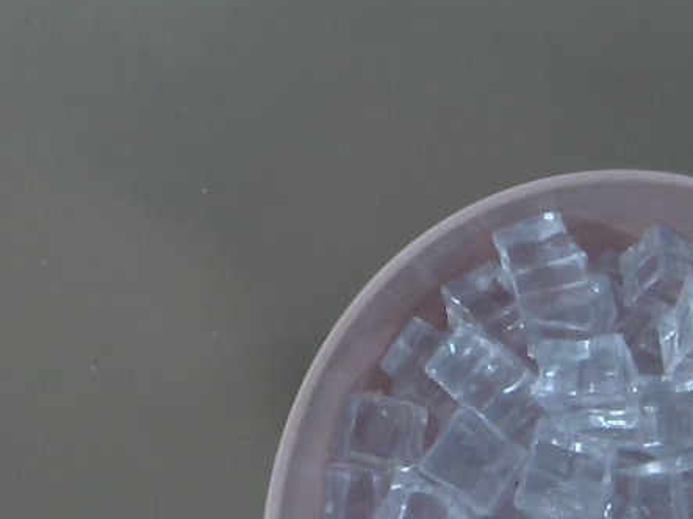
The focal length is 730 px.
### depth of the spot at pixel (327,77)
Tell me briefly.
31 centimeters or so.

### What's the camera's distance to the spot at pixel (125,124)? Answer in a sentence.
The spot at pixel (125,124) sits about 30 centimeters away.

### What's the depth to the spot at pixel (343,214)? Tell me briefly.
Close to 29 centimeters.

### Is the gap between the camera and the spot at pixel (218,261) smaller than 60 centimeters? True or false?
True

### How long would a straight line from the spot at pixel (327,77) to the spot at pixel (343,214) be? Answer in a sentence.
I'd say 6 centimeters.

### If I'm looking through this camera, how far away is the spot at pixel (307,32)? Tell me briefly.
Close to 31 centimeters.

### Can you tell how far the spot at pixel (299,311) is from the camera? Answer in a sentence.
I'd say 28 centimeters.

